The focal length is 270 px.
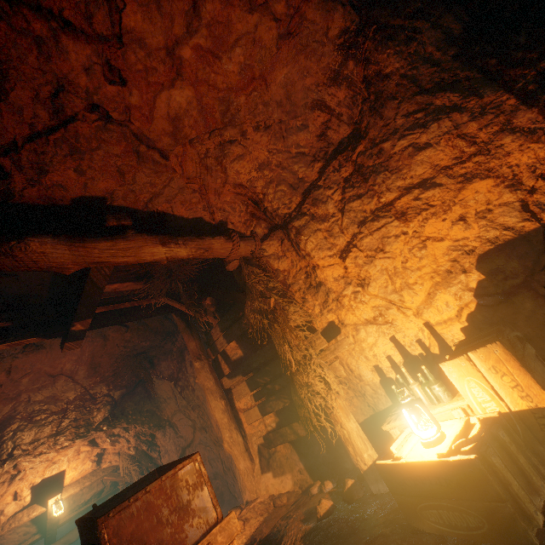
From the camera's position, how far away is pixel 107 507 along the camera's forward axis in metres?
3.44

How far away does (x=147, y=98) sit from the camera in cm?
267

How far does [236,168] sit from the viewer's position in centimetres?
362

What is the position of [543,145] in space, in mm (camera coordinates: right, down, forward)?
(2514, -1180, 2525)

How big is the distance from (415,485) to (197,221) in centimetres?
398

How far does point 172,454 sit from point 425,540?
8057mm

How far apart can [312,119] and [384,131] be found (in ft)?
3.37

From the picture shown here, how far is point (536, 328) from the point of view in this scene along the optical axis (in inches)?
111

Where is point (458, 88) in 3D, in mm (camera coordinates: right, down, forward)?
(1960, -1942, 2871)

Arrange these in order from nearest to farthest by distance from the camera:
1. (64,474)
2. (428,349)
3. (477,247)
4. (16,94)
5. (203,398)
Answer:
(16,94) → (477,247) → (428,349) → (203,398) → (64,474)

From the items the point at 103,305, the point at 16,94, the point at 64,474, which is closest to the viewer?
the point at 16,94

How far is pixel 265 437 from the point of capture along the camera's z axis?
16.7ft

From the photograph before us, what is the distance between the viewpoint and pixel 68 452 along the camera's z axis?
25.5 ft

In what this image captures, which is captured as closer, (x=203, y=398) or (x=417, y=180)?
(x=417, y=180)

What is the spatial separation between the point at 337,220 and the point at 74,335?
15.4ft

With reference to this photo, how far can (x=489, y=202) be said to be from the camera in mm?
2869

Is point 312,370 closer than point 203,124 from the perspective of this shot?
No

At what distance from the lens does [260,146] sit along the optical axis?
12.0ft

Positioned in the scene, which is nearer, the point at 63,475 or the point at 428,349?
the point at 428,349

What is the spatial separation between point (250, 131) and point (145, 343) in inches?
237

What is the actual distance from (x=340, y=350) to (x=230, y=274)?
8.72 feet

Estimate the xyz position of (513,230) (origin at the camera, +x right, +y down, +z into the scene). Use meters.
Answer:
(2.47, -0.43, 2.78)

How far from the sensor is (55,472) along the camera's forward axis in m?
7.79
